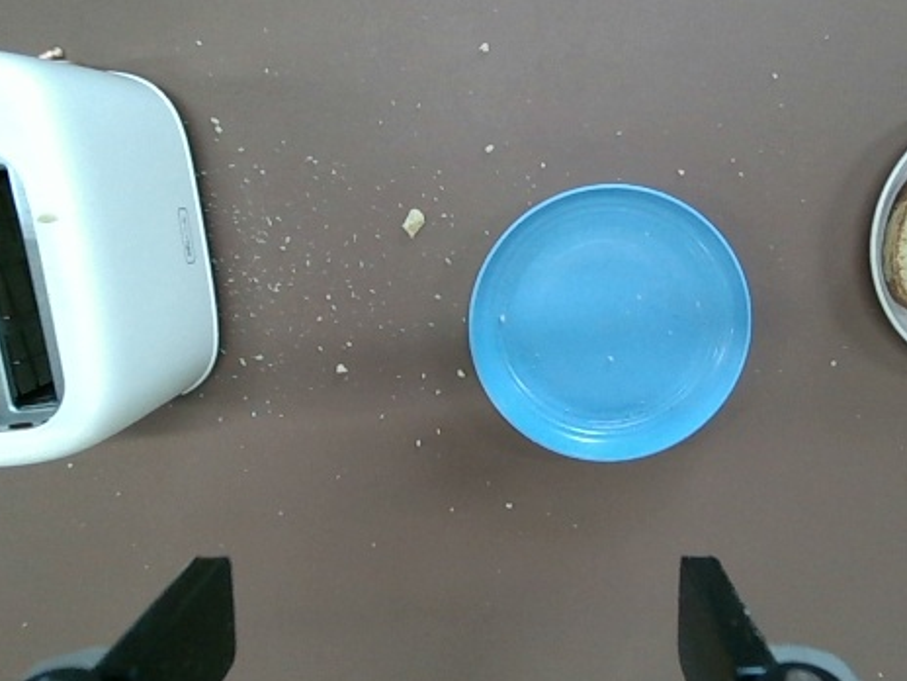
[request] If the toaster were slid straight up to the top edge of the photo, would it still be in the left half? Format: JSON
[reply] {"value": "yes"}
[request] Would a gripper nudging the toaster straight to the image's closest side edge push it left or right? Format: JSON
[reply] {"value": "left"}
